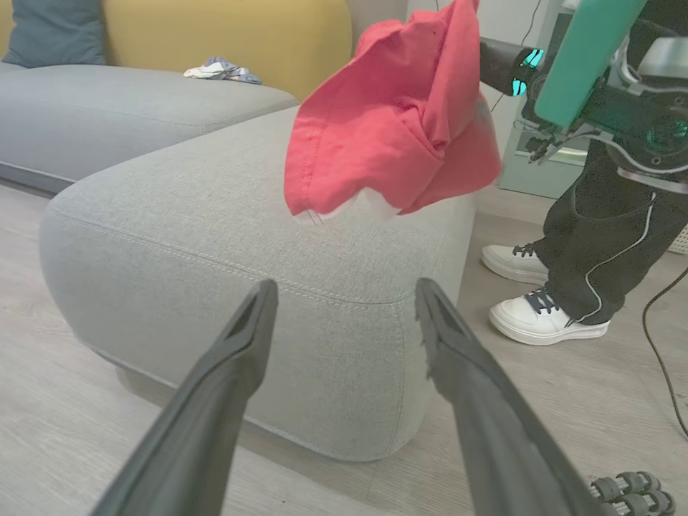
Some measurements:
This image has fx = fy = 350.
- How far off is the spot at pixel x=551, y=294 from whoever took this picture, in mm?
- 762 millimetres.
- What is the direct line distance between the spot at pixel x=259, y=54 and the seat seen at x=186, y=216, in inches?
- 42.8 inches.
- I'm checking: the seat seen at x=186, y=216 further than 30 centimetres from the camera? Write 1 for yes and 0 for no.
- 1
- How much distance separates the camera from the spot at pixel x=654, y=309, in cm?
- 87.4 centimetres.
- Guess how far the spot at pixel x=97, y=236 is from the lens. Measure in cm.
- 42.3 centimetres.
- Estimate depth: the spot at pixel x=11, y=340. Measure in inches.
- 27.3 inches.
